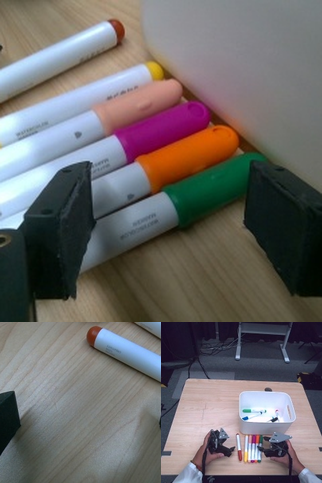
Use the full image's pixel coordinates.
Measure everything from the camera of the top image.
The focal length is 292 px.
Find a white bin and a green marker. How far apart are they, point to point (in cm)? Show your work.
White bin: at (295, 87), depth: about 9.4 cm
Green marker: at (176, 204), depth: about 10.9 cm
Difference across the image: about 5.4 cm
Depth difference = 10.9 - 9.4 = 1.5 cm
Distance = sqrt(difference across the image^2 + depth difference^2) = sqrt(5.4^2 + 1.5^2) = 5.6 cm
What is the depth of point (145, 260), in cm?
11.2
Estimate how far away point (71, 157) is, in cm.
12.0
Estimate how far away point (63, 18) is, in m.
0.204
